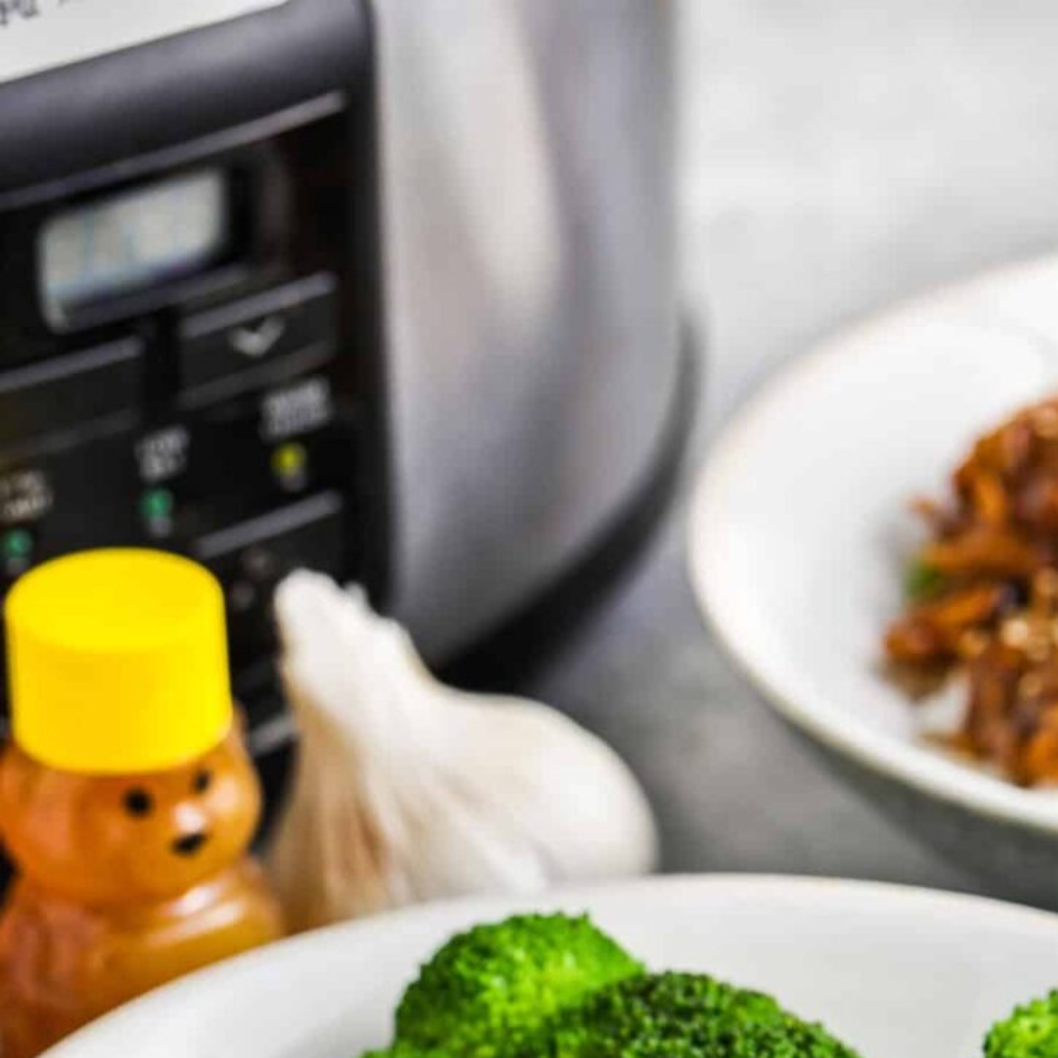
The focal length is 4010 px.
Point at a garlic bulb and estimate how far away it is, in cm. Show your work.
Location: (431, 777)
Opposite edges: (292, 709), (641, 873)
Apparent size = √((641 − 292)² + (873 − 709)²) = 386 px
Real size ≈ 6.7 cm
Distance = focal length × real size / apparent size = 4010 × 6.7 / 386 = 69.6 cm
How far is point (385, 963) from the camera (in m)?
0.629
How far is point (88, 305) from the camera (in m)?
0.640
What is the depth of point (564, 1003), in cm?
60.7
